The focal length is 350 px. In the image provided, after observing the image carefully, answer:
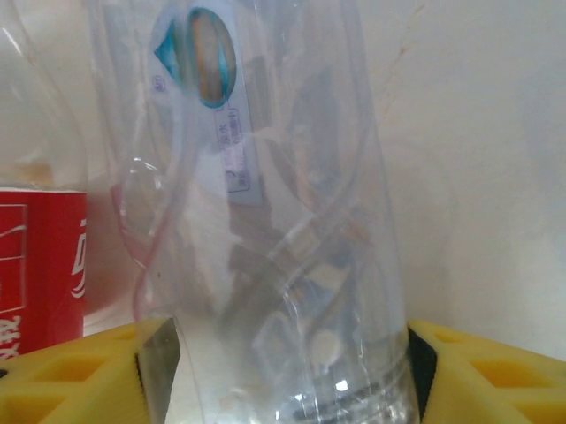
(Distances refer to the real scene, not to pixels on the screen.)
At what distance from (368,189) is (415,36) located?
4.5 centimetres

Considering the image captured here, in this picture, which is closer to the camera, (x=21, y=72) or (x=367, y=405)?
(x=367, y=405)

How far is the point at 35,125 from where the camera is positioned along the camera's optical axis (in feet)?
0.373

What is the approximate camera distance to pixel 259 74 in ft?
0.305

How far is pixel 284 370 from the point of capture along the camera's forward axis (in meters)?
0.088

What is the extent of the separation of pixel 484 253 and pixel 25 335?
11.5 centimetres

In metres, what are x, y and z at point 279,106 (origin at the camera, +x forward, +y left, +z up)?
(0.093, 0.001, 0.028)

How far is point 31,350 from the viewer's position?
0.075 metres

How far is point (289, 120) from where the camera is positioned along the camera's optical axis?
0.094 metres

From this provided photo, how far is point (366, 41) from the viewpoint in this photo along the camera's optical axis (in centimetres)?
9.8

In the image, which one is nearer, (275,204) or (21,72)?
(275,204)

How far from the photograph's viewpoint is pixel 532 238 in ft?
0.308

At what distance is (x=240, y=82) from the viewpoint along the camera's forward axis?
92 mm

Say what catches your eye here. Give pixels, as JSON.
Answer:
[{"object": "red-label cola bottle", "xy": [40, 265]}, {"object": "clear bottle", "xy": [283, 221]}]

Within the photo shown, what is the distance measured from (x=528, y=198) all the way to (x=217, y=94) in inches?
3.49

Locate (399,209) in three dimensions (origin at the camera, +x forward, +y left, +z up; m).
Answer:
(0.099, -0.034, 0.001)

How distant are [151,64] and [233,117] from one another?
0.032m
